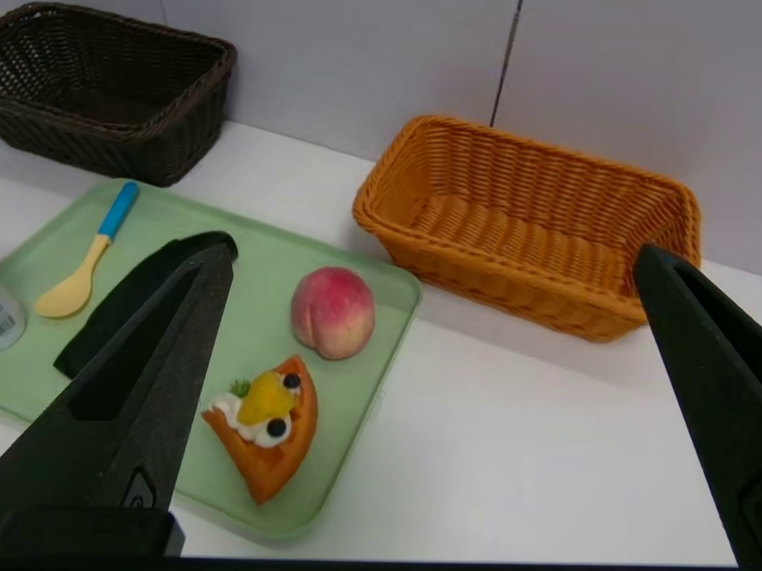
Query: Quick one: is the red peach at column 333, row 301 under 110mm wide? Return a boolean.
Result: true
Query: Let me know the depth of the red peach at column 333, row 301. Measure in mm. Roughly is fine. Number only.
Result: 405
